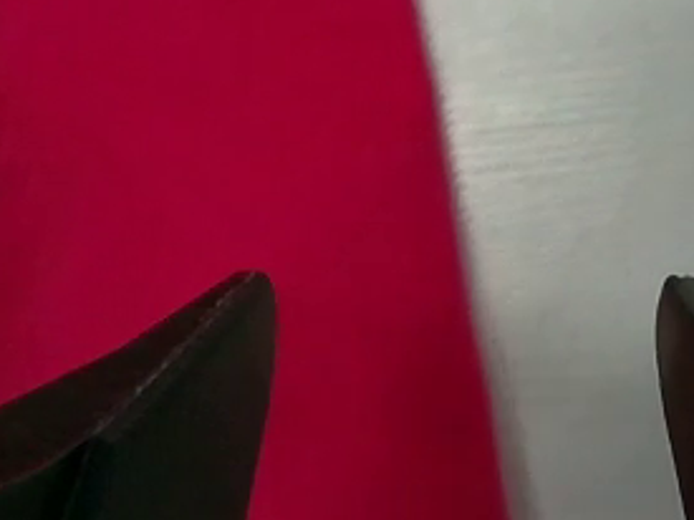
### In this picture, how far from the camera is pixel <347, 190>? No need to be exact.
22 cm

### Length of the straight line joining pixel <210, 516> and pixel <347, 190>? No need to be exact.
11 cm

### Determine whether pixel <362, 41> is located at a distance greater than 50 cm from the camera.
no

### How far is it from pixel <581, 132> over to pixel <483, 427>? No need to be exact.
7 cm

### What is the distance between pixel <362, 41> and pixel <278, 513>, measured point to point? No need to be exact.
11 cm

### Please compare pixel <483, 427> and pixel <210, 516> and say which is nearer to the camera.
pixel <210, 516>

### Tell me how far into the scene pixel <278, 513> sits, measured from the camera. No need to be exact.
23 cm

